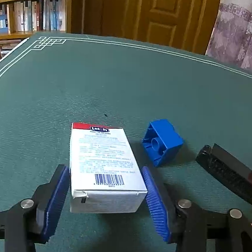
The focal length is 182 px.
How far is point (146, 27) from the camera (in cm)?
103.6
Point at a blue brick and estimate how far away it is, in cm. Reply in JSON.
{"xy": [161, 142], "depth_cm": 15.5}
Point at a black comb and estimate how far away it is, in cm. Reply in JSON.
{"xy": [237, 176], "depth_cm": 13.5}
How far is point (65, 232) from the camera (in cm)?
11.8
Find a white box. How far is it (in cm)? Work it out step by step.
Pixel: (104, 170)
Edge pixels: (69, 168), (139, 168)
Size in the image = 139 - 69 = 70 px
True size ≈ 4.5 cm
Depth = focal length · true size / size in the image = 182 · 4.5 / 70 = 11.7 cm
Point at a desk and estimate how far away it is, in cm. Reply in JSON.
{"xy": [35, 107], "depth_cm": 21.6}
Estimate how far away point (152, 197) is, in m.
0.093
